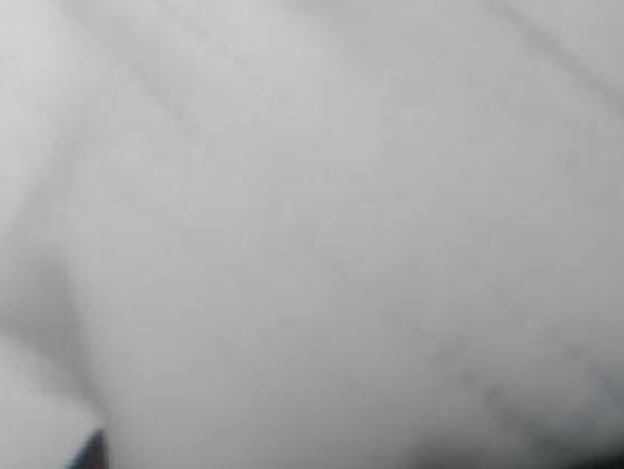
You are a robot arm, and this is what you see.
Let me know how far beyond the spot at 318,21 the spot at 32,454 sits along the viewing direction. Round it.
2 cm behind.

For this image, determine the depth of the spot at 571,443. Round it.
The camera is 9 cm from the spot at 571,443.

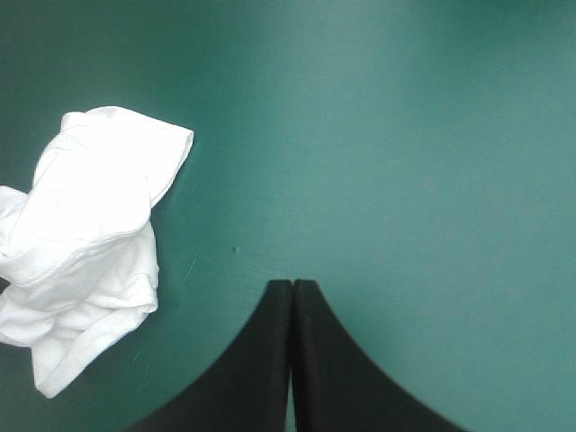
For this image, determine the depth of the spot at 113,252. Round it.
The camera is 35 cm from the spot at 113,252.

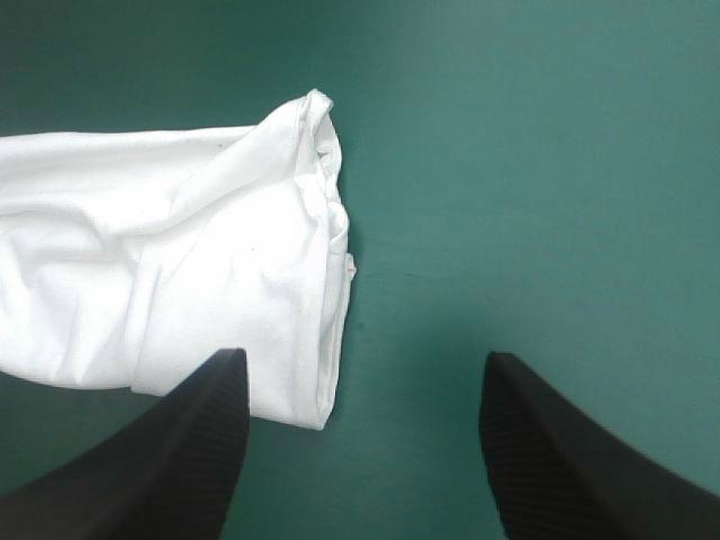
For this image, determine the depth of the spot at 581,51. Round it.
The camera is 31 cm from the spot at 581,51.

